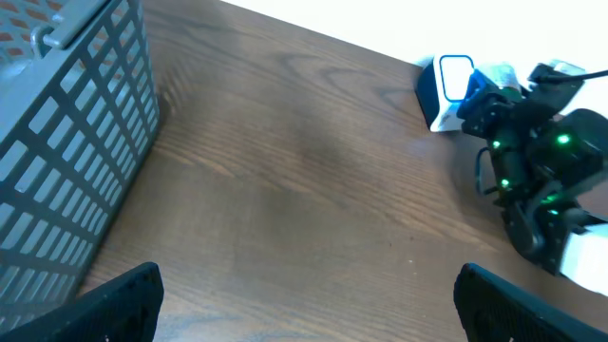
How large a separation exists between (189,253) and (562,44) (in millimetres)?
698

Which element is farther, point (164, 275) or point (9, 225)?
point (164, 275)

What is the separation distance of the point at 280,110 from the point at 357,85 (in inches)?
6.37

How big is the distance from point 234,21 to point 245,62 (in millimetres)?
101

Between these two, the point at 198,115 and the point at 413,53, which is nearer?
the point at 198,115

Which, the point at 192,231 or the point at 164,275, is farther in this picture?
the point at 192,231

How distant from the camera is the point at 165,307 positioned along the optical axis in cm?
37.8

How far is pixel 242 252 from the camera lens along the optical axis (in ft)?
1.387

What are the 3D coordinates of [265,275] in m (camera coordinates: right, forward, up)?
(-0.056, 0.417, -0.140)

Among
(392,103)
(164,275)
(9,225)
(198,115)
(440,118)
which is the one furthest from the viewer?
(392,103)

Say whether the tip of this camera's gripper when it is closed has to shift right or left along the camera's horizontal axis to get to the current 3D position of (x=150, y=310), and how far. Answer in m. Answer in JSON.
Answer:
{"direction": "left", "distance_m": 0.047}

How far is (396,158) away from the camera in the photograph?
53.4cm

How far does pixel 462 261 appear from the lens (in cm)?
48.1

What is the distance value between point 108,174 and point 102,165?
0.075 feet

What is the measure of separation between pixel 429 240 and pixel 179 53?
1.716ft

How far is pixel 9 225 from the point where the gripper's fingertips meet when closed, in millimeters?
230

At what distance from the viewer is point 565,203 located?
0.338 metres

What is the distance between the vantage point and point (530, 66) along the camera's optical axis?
0.582m

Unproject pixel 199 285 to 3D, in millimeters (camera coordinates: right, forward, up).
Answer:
(-137, 396, -147)

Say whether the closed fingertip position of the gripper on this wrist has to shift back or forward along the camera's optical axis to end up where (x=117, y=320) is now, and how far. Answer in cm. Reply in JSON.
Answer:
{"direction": "back", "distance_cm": 1.7}

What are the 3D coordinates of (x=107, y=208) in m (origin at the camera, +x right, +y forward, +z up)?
(-0.233, 0.359, -0.044)

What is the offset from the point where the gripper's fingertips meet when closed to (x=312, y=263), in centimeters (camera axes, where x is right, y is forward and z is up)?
(0.9, 34.0, -9.7)

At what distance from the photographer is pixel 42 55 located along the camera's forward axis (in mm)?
183

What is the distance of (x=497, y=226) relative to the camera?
0.519 meters

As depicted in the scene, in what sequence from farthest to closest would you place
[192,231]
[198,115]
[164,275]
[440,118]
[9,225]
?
[440,118]
[198,115]
[192,231]
[164,275]
[9,225]

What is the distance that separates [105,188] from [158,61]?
27.8cm

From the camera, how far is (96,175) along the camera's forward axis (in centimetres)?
30.2
